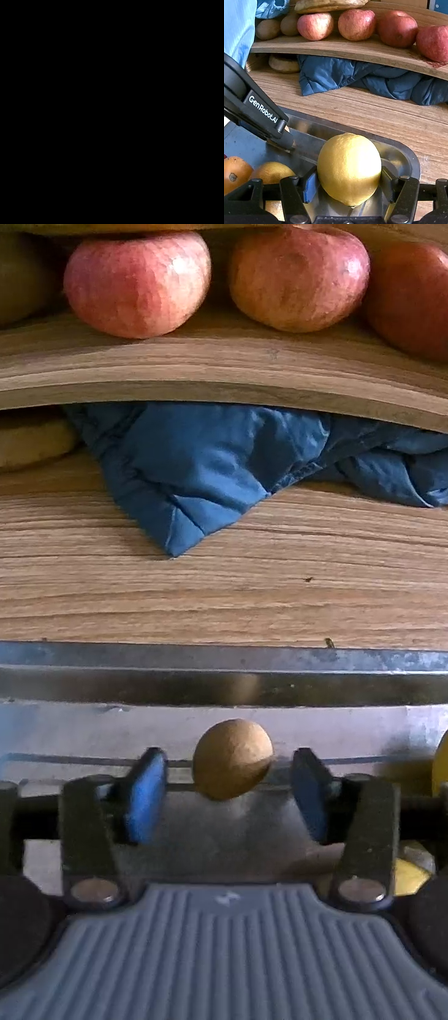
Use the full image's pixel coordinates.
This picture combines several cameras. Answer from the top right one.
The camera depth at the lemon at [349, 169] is 11 centimeters.
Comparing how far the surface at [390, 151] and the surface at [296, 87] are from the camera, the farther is the surface at [296, 87].
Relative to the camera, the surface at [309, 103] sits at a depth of 27 centimeters.
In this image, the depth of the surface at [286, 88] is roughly 30 centimeters.
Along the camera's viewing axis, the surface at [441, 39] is 18 centimeters out.
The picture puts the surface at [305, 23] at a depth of 26 centimeters.
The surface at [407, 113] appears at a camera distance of 23 centimeters.
